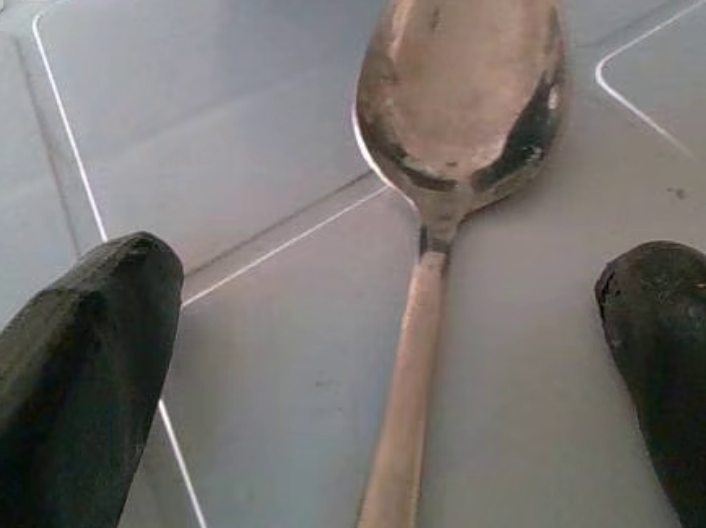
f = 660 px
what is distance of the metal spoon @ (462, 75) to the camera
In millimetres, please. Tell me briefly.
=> In camera coordinates, the metal spoon @ (462, 75) has a depth of 115 millimetres.
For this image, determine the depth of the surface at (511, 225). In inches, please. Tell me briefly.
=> In this image, the depth of the surface at (511, 225) is roughly 4.7 inches.
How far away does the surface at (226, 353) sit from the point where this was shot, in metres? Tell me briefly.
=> The surface at (226, 353) sits 0.108 metres from the camera.
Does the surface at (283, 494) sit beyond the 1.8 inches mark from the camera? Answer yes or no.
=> yes
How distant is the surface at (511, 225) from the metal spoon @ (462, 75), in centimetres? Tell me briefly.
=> The surface at (511, 225) lies at a distance from the metal spoon @ (462, 75) of about 2.8 centimetres.
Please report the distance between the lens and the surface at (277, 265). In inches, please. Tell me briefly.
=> The depth of the surface at (277, 265) is 4.7 inches.
